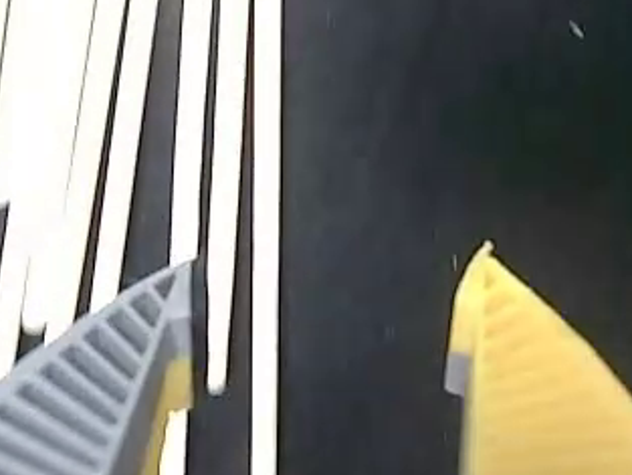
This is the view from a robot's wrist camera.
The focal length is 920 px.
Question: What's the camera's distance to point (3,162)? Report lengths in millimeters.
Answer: 190 mm.

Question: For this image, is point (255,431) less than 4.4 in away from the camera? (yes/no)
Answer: No.

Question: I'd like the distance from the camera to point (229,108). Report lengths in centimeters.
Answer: 18.9 cm.

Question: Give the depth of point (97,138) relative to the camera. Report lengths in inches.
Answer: 7.5 in.

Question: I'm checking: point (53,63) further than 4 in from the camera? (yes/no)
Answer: Yes.

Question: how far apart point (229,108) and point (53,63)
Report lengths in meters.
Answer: 0.038 m.

